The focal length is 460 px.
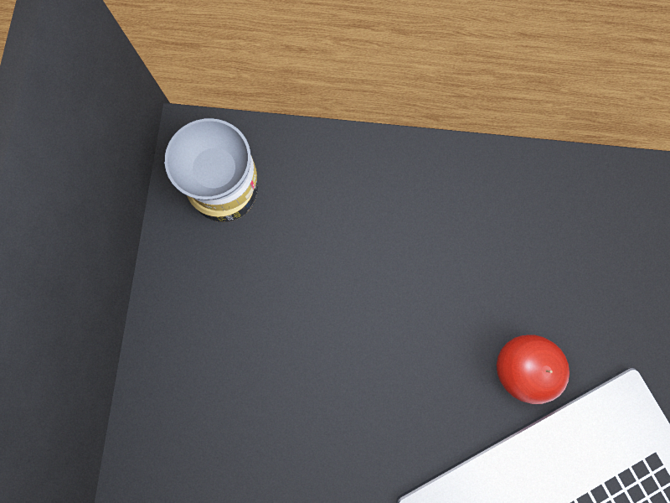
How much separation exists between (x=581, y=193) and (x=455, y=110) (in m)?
1.01

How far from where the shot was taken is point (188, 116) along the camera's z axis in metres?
0.61

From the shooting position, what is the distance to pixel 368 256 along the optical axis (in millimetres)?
586

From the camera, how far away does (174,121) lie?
613 millimetres

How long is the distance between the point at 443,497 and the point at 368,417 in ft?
0.39

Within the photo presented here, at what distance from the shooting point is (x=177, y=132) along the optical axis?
1.646 ft

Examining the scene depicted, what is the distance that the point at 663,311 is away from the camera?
58.2 centimetres

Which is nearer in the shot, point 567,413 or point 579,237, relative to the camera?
point 567,413

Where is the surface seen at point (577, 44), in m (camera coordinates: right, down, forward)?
(0.833, -0.712, 1.589)

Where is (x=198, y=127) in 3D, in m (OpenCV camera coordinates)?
(-0.151, -0.137, 0.512)

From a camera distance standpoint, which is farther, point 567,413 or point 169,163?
point 567,413

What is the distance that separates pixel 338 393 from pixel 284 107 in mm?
1172

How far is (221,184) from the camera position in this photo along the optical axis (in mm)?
522

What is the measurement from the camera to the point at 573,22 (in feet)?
5.26

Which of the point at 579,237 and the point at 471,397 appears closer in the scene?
the point at 471,397

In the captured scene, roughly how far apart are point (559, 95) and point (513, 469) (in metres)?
1.39

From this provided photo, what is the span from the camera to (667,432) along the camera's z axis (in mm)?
544

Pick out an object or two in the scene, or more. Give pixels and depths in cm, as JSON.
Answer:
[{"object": "bowl", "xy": [208, 159], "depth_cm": 52.7}]
